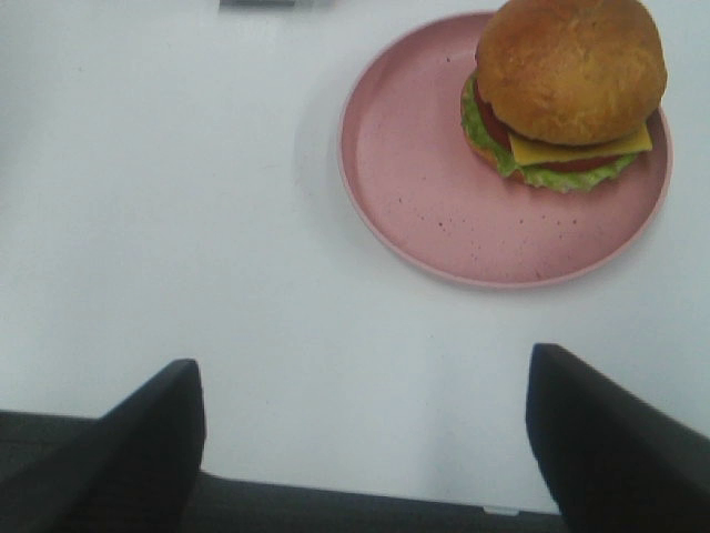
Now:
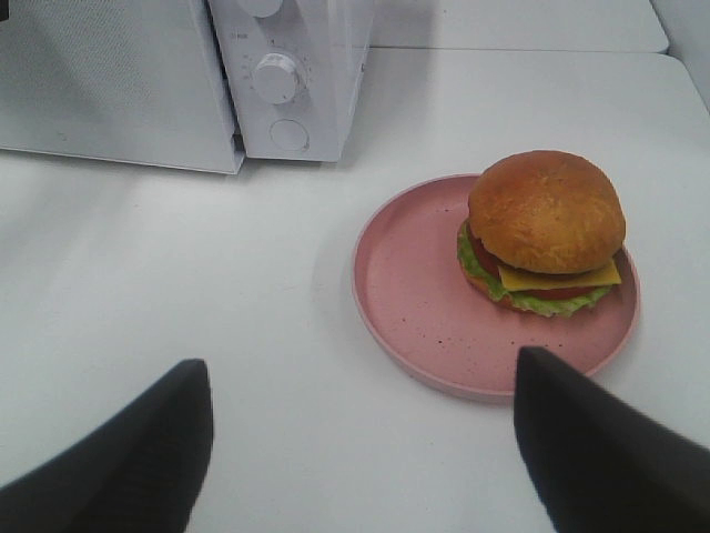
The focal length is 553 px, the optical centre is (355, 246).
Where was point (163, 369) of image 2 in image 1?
[134, 266]
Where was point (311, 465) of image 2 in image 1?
[303, 364]
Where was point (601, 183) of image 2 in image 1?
[645, 27]
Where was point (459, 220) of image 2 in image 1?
[464, 73]
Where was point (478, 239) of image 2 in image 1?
[488, 104]
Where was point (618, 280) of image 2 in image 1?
[648, 146]
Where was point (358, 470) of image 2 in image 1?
[354, 367]
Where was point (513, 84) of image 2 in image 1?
out of view
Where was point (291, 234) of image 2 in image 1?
[265, 99]
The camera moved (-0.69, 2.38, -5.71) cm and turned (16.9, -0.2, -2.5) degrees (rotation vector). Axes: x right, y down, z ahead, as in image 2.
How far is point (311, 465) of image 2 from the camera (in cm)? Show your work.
Match in image 1: (303, 364)
Lens distortion: small
Without the rotation = (303, 364) rotated by (-16.9, 0.2, 2.5) degrees = (289, 549)
Disparity in y = 549 - 465 = 84 px
Pixels from centre = 549 - 246 = 303 px
Depth = (focal length · move down - pixels from centre · move ahead) / disparity = (553 · 2.38 - 303 · (-5.71)) / 84 = (1316.14 - (-1730.13)) / 84 = 3046.27 / 84 = 36.3 cm
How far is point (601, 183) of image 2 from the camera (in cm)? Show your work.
Match in image 1: (645, 27)
Lens distortion: small
Without the rotation = (645, 27) rotated by (-16.9, 0.2, 2.5) degrees = (634, 212)
Disparity in x = 634 - 601 = 33 px
Pixels from centre = 634 - 355 = 279 px
Depth = (focal length · move right - pixels from centre · move ahead) / disparity = (553 · (-0.69) - 279 · (-5.71)) / 33 = (-381.57 - (-1593.09)) / 33 = 1211.52 / 33 = 36.7 cm
